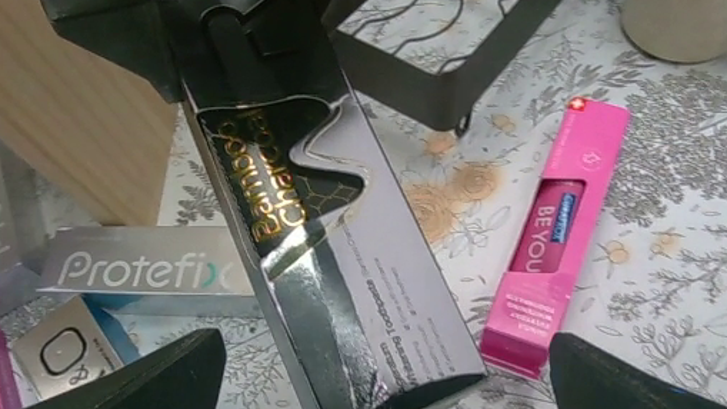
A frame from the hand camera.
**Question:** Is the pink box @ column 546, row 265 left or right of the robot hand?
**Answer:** Right

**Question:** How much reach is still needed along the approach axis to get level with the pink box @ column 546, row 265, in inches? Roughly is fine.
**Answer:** 5 in

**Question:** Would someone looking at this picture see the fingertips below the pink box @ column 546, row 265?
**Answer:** Yes

